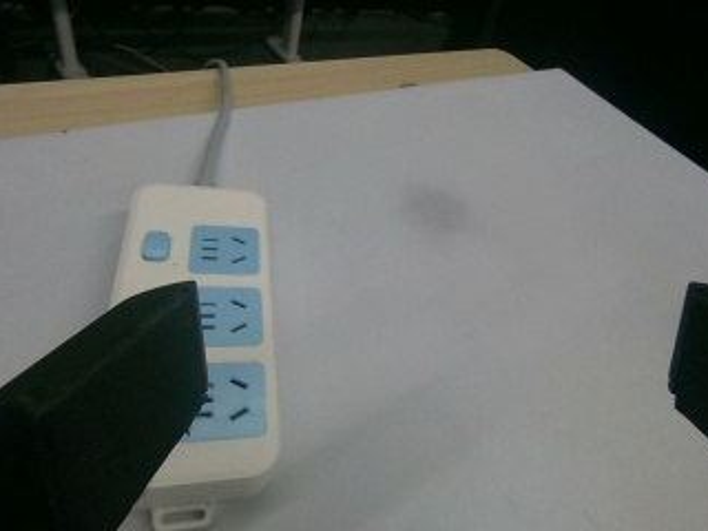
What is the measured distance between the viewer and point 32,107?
372 mm

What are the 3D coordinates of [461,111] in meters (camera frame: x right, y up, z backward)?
(0.109, 0.155, -0.477)

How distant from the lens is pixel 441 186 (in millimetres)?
386

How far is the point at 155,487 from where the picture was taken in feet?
0.59

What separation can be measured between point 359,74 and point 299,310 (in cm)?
34.4

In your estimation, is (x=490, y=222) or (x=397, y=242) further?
(x=490, y=222)

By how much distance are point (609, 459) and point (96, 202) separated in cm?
33.1

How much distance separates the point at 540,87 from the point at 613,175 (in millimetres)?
164

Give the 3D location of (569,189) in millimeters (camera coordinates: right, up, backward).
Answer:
(200, 71, -429)

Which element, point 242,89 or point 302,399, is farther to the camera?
point 242,89

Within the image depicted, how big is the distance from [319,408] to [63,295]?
5.56 inches

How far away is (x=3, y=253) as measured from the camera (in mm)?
262

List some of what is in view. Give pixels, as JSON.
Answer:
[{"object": "power strip", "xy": [206, 332]}]

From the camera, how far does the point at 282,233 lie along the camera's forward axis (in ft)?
1.03

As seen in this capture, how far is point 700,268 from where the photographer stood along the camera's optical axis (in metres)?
0.40

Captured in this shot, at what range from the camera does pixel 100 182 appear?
0.31 m

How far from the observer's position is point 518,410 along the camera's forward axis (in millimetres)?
265

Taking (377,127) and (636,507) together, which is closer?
(636,507)
